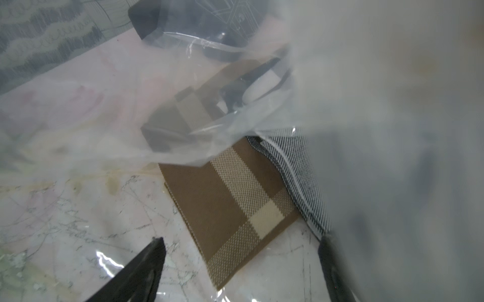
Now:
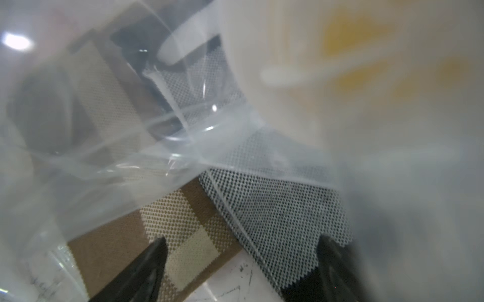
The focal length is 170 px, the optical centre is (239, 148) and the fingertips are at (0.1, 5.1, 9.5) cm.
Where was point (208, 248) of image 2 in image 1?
[276, 213]
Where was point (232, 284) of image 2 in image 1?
[297, 243]
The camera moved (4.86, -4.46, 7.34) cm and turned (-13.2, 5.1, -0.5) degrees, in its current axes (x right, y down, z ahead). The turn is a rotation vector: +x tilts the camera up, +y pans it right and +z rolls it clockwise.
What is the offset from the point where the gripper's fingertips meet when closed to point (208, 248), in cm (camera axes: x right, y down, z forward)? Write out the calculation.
Match in image 1: (276, 213)
Lens distortion: small
With the camera's turn undone = (276, 213) rotated by (13.2, -5.1, 0.5) degrees = (258, 171)
Parallax in y = 171 - 248 = -77 px
Pixels from centre = 171 - 148 = 23 px
Depth = (focal length × move down - pixels from centre × move ahead) / parallax = (170 × (-4.46) - 23 × 7.34) / (-77) = (-758.2 - 168.82) / (-77) = -927.02 / (-77) = 12.0 cm
Right of the camera ≈ -2.2 cm
Down from the camera ≈ 6.7 cm
From the fingertips = (right, down, depth) - fingertips = (-2.2, 6.7, 12.0) - (0.1, 5.1, 9.5) = (-2.3, 1.6, 2.5) cm
Between the fingers? no
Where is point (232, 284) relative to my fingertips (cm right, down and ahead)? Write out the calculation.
Match in image 1: (297, 243)
Lens distortion: small
With the camera's turn undone = (297, 243) rotated by (13.2, -5.1, 0.5) degrees = (276, 196)
Parallax in y = 196 - 284 = -88 px
Pixels from centre = 196 - 148 = 48 px
Depth = (focal length × move down - pixels from centre × move ahead) / parallax = (170 × (-4.46) - 48 × 7.34) / (-88) = (-758.2 - 352.32) / (-88) = -1110.52 / (-88) = 12.6 cm
Right of the camera ≈ -0.5 cm
Down from the camera ≈ 9.4 cm
From the fingertips = (right, down, depth) - fingertips = (-0.5, 9.4, 12.6) - (0.1, 5.1, 9.5) = (-0.6, 4.3, 3.1) cm
Between the fingers? no
